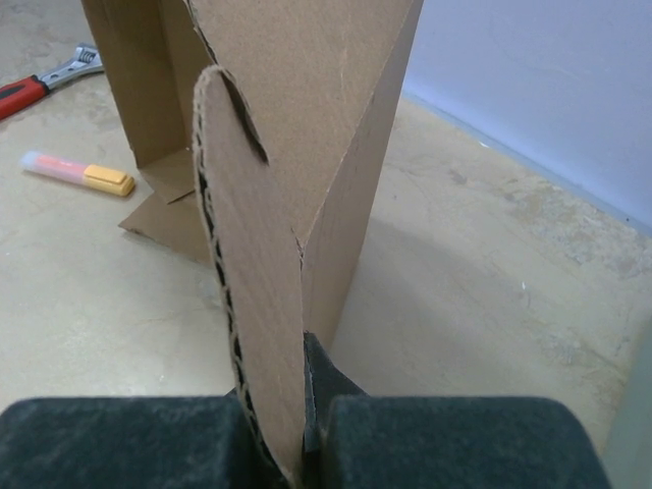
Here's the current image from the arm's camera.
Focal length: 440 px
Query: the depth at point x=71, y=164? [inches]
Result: approximately 16.6 inches
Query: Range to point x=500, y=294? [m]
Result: approximately 0.401 metres
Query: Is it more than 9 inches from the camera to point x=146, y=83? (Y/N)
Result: Y
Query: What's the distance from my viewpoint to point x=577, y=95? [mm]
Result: approximately 465 millimetres
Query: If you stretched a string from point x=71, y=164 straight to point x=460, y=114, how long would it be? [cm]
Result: approximately 44.3 centimetres
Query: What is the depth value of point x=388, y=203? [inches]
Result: approximately 17.7 inches
